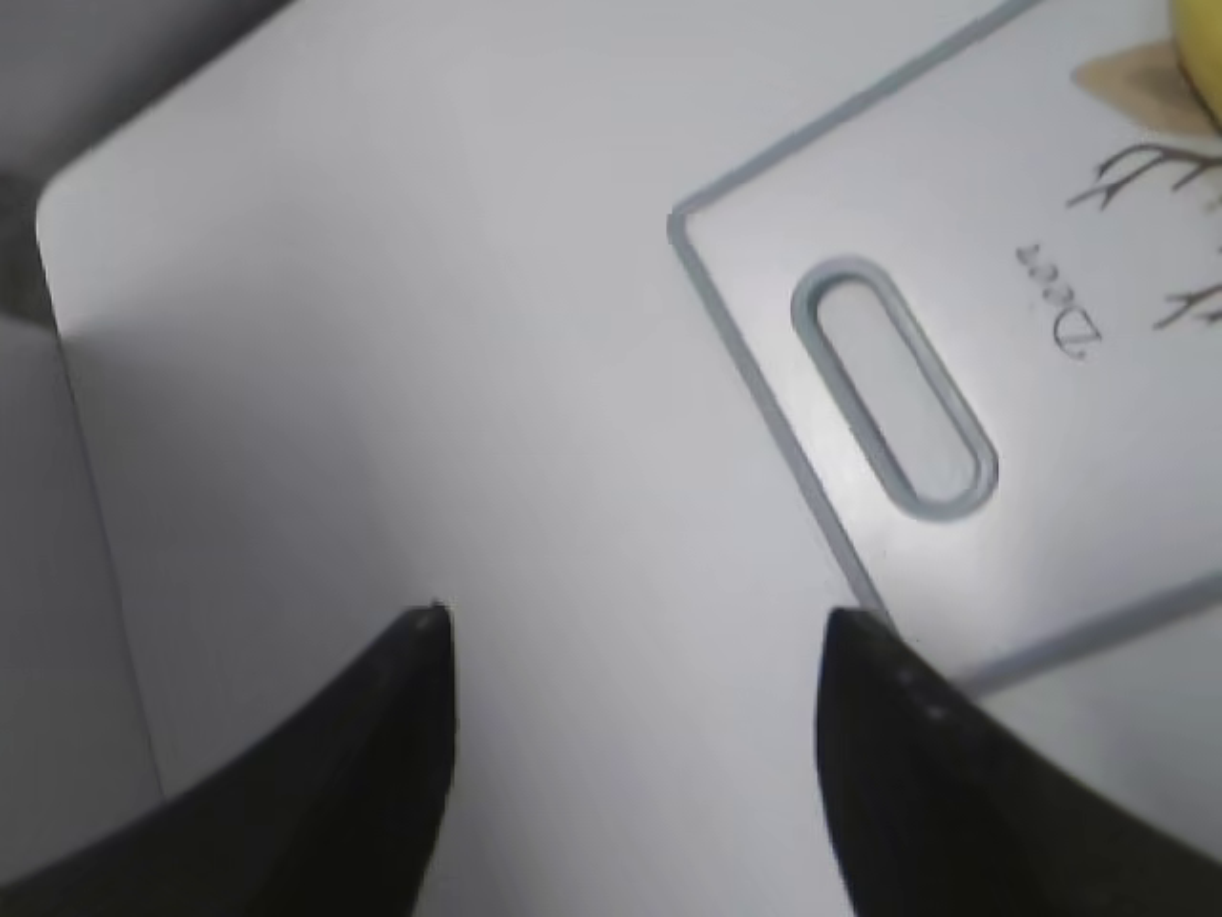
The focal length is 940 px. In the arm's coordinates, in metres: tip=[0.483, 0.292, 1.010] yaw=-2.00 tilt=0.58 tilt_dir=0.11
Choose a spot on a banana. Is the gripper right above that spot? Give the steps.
Banana: pixel (1203, 42)
Spot straight below the gripper: (826, 588)
Error right in the picture ≈ 0.123 m
Error up in the picture ≈ 0.173 m
Picture right, in the arm's axes = (cos(yaw), sin(yaw)) = (cos(-2.00), sin(-2.00)) = (-0.416, -0.909)
Picture up, in the arm's axes = (-sin(yaw), cos(yaw)) = (0.909, -0.416)
Move = error right × picture right + error up × picture up = 0.123 × (-0.416, -0.909) + 0.173 × (0.909, -0.416) = (0.106, -0.184) m
Goal = tip + move = (0.483, 0.292) + (0.106, -0.184) = (0.589, 0.108) m
Length of the move = √(0.106² + (-0.184)²) = 0.212 m
Lined up (within 0.02 m)? 0.212 ≥ 0.02, so no
